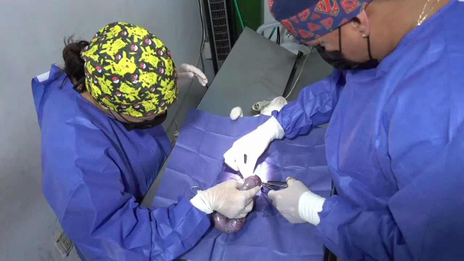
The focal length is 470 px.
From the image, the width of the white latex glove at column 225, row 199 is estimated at 3.5 inches.
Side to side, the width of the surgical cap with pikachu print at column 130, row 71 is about 7.8 inches.
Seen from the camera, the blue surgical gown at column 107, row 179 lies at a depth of 43.2 inches.
